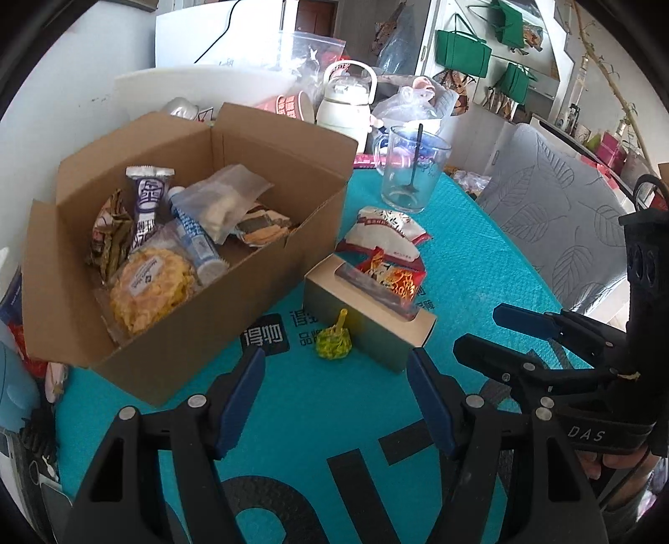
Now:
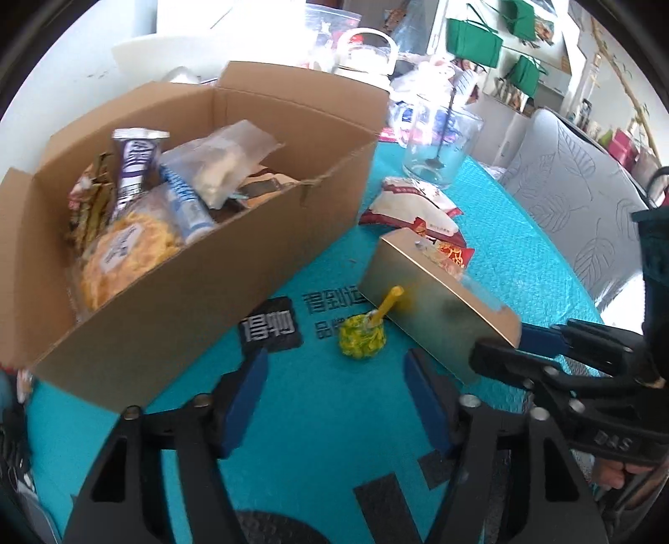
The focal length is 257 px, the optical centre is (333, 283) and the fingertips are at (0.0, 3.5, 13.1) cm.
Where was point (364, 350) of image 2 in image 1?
[334, 353]
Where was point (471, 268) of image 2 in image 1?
[434, 285]
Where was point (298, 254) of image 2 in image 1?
[286, 282]
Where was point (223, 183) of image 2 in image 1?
[224, 221]
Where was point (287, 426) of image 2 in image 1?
[277, 410]
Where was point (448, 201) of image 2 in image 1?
[417, 227]
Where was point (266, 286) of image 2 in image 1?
[261, 306]
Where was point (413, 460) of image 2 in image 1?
[375, 439]
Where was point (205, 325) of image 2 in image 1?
[216, 336]
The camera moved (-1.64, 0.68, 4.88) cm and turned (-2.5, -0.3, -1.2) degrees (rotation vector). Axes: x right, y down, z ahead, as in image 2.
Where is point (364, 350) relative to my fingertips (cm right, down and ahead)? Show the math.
Same point in image 1: (334, 353)
Lens distortion: small
Corrected for the turn = (334, 353) rotated by (2.5, 0.3, 1.2) degrees = (334, 341)
Disparity in x = 334 - 364 = -30 px
Pixels from centre = 334 - 333 = 1 px
Depth = (focal length * move right - pixels from centre * move ahead) / disparity = (257 * (-1.64) - 1 * 4.88) / (-30) = (-421.48 - 4.88) / (-30) = -426.36 / (-30) = 14.2 cm
Right of the camera = (x - centre x) * depth / focal length = (364 - 333) * 14.2 / 257 = 1.7 cm
Down from the camera = (y - centre y) * depth / focal length = (350 - 283) * 14.2 / 257 = 3.7 cm
From the fingertips = (right, down, depth) - fingertips = (1.7, 3.7, 14.2) - (0.0, 3.5, 13.1) = (1.7, 0.2, 1.1) cm
Between the fingers? maybe
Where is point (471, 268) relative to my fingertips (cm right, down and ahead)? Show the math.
Same point in image 1: (434, 285)
Lens distortion: too large to triangulate
Estimated depth ~ 21.3 cm
Right of the camera ~ 12.8 cm
Down from the camera ~ -1.4 cm
From the fingertips = (right, down, depth) - fingertips = (12.8, -1.4, 21.3) - (0.0, 3.5, 13.1) = (12.8, -4.9, 8.2) cm
Between the fingers? no
